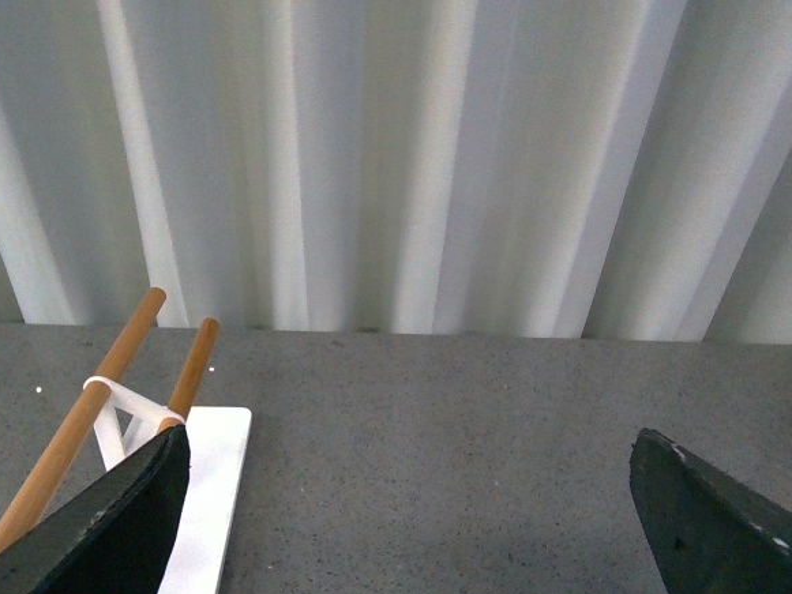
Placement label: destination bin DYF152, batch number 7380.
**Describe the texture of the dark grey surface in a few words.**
Fine, speckled and matte

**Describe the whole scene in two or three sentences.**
Two brown rods held by a white support stand at the left of a dark grey surface, next to a flat white panel. Pale curtains hang behind the surface, and the rest of it is mostly empty. Two black gripper fingers reach in from the lower corners.

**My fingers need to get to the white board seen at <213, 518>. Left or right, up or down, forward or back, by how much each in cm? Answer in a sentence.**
The TCP reaches the white board seen at <213, 518> after a tool-frame translation of 11.6 centimetres to the left, 25.7 centimetres down and 20.9 centimetres forward.

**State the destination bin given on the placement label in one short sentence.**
The destination bin is DYF152.

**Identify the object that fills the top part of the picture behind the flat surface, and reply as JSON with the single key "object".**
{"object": "curtain"}

